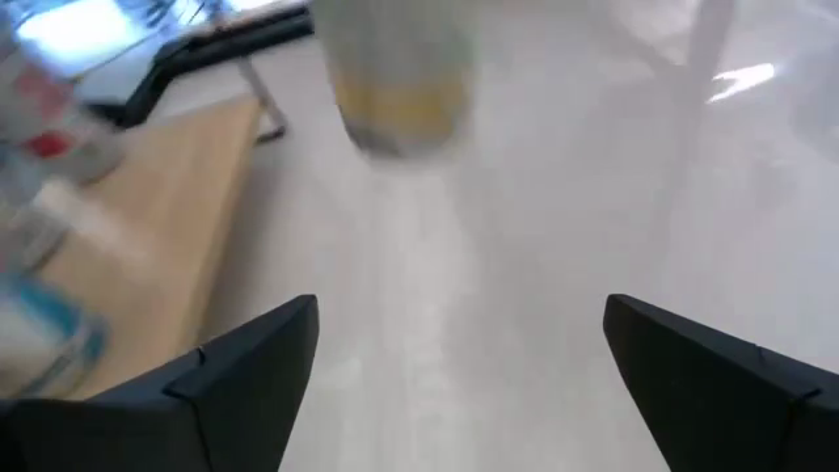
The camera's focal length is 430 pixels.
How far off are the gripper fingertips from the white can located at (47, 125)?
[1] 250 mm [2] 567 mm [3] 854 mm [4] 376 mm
[4] 376 mm
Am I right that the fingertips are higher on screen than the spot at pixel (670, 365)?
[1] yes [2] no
[1] yes
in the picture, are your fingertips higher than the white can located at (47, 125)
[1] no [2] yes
[1] no
